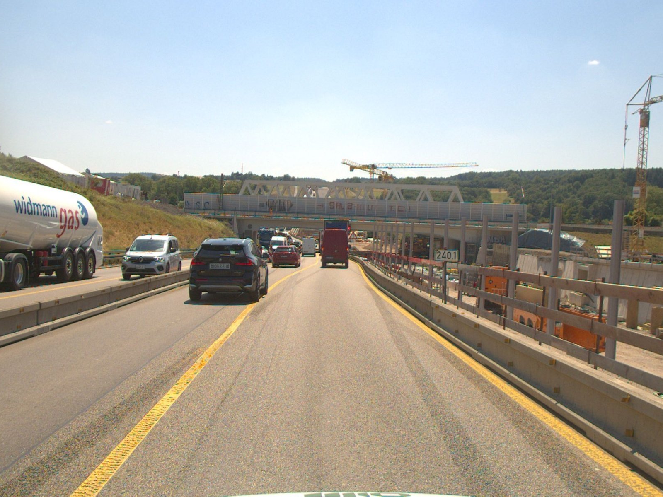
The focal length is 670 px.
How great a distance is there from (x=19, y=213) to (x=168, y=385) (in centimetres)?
1566

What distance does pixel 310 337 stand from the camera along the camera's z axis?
1100 cm

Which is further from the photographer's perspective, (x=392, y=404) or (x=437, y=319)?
(x=437, y=319)

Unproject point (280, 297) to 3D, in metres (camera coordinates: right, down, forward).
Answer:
(-1.46, 1.32, 19.08)

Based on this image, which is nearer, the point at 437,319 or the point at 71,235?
the point at 437,319

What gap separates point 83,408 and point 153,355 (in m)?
2.85

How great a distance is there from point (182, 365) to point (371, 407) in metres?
2.89

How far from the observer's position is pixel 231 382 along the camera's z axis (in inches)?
289

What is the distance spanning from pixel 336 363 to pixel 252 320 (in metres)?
5.07

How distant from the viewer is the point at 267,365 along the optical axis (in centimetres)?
838

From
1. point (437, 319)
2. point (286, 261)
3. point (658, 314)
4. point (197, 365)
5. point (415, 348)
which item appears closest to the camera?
point (197, 365)

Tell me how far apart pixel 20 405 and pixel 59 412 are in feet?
1.56

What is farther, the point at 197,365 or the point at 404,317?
the point at 404,317

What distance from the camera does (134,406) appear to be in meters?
6.24

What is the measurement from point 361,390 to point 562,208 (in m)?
19.9

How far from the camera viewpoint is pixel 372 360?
9064mm

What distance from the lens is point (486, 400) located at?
270 inches

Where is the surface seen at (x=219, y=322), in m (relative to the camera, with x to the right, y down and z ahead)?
(-2.18, 1.38, 12.99)

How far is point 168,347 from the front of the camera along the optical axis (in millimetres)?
9667

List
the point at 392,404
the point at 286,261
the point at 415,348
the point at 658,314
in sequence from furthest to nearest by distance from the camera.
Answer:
the point at 658,314
the point at 286,261
the point at 415,348
the point at 392,404

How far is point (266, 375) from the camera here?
784 cm

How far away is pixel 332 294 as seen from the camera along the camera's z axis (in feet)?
66.8

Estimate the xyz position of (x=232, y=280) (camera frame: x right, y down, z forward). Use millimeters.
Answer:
(-2428, 747, 16404)
